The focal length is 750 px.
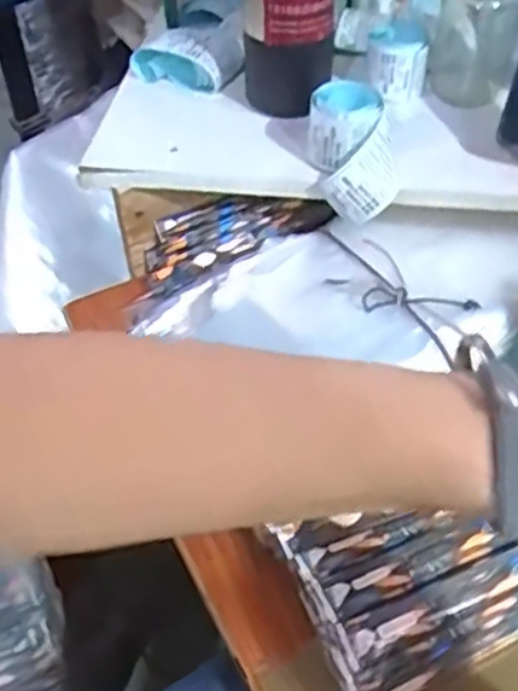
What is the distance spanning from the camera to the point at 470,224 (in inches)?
25.43

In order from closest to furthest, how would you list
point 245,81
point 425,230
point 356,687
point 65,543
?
point 65,543
point 356,687
point 425,230
point 245,81

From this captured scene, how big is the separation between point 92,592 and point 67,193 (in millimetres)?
543

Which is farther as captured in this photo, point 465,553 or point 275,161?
point 275,161

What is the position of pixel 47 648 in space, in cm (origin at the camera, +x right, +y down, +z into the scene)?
(-18.7, 26.8, 68.5)

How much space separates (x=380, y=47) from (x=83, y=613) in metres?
0.727

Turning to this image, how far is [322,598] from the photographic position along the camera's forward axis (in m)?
0.474

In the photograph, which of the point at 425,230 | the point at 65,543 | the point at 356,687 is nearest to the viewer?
the point at 65,543

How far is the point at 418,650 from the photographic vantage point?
0.462 meters

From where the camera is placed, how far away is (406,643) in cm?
46.0

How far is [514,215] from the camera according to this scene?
2.091ft

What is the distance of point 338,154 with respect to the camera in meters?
0.608

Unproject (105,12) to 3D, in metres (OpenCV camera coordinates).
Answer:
(-0.346, -0.752, 1.685)

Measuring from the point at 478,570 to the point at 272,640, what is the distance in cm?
15.7

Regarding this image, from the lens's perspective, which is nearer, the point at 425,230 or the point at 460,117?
the point at 425,230

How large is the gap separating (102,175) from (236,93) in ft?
0.559

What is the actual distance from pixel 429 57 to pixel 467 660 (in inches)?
20.43

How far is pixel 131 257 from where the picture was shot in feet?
2.356

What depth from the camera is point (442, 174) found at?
62.2 cm

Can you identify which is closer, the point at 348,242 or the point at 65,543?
the point at 65,543

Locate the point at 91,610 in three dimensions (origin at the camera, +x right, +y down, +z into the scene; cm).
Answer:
(-20.9, 33.0, 95.7)

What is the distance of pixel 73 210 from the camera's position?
1.081 m

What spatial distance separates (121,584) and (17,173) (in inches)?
24.55
